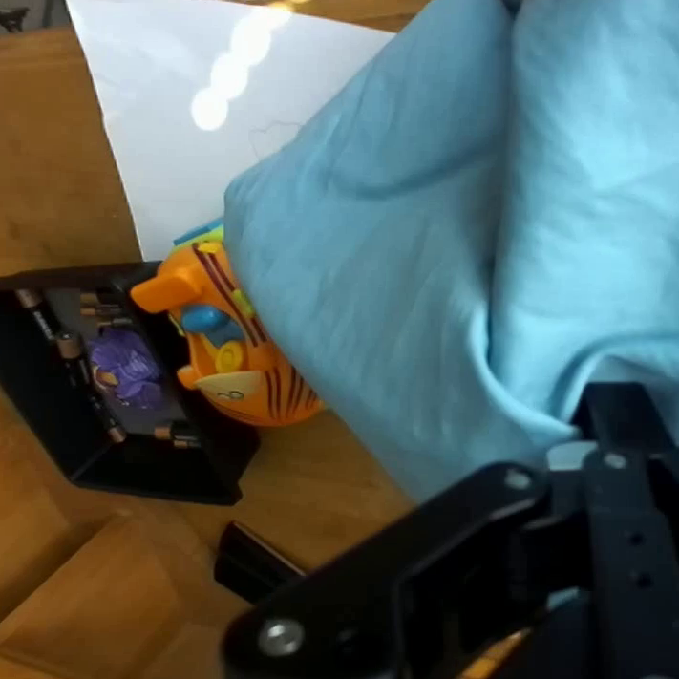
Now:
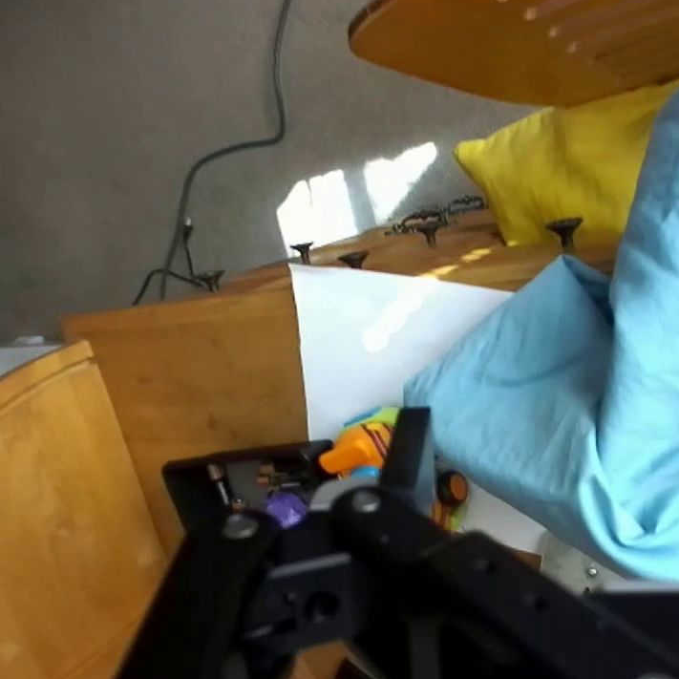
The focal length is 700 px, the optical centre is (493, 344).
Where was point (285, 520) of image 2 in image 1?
[121, 365]
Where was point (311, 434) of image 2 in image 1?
[145, 253]
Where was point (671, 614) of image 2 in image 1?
on the gripper
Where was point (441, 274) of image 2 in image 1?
[298, 3]
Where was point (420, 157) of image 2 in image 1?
out of view
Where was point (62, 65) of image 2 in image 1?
out of view
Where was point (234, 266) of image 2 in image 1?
hidden
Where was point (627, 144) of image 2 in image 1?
out of view
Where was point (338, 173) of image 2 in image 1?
out of view
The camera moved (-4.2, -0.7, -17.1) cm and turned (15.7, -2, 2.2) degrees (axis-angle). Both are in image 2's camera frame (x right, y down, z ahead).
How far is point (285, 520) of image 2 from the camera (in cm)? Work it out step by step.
Match in image 1: (121, 365)
Lens distortion: small
With the camera's turn undone = (121, 365) rotated by (-15.7, 2, -2.2) degrees = (139, 576)
Disparity in x = 139 - 285 = -146 px
Pixels from centre = 139 - 493 = -354 px
Depth = (focal length · move right - pixels from centre · move ahead) / disparity = (700 · (-4.2) - (-354) · (-17.1)) / (-146) = (-2940 - 6053.4) / (-146) = -8993.4 / (-146) = 61.6 cm
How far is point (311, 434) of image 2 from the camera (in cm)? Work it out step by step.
Match in image 1: (145, 253)
Lens distortion: small
With the camera's turn undone = (145, 253) rotated by (-15.7, 2, -2.2) degrees = (174, 459)
Disparity in x = 174 - 311 = -137 px
Pixels from centre = 174 - 493 = -319 px
Depth = (focal length · move right - pixels from centre · move ahead) / disparity = (700 · (-4.2) - (-319) · (-17.1)) / (-137) = (-2940 - 5454.9) / (-137) = -8394.9 / (-137) = 61.3 cm
